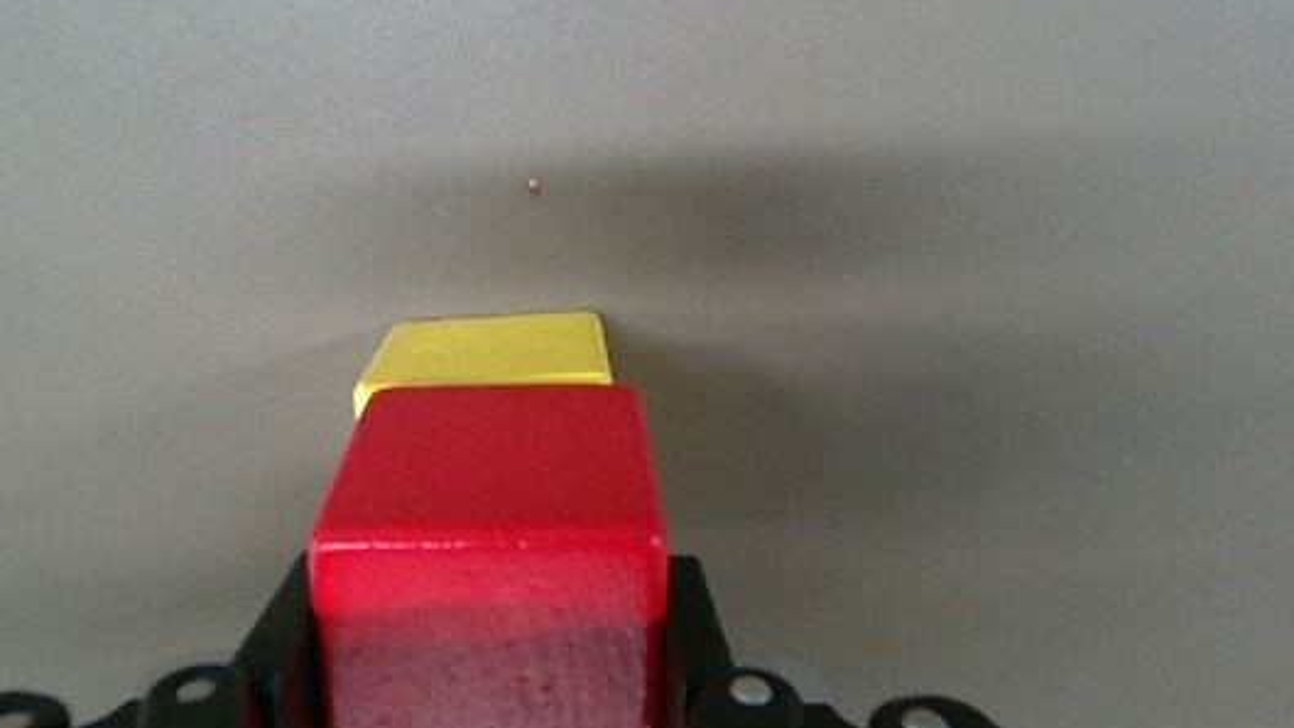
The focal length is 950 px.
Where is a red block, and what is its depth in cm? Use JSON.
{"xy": [488, 589], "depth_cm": 13.3}
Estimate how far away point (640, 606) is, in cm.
13.4
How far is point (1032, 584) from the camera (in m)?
0.24
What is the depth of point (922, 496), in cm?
23.4
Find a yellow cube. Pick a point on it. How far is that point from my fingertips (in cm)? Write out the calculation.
Where the fingertips would meet: at (497, 605), depth ≈ 16.4 cm
Yellow cube: at (481, 354), depth ≈ 20.3 cm
Ahead = object depth − fingertip depth = 20.3 − 16.4 = 3.9 cm
Right of the fingertips ≈ -0.6 cm
Down from the fingertips ≈ -3.9 cm
Total distance = √(ahead² + right² + down²) = √(3.9² + (-0.6)² + (-3.9)²) = 5.5 cm
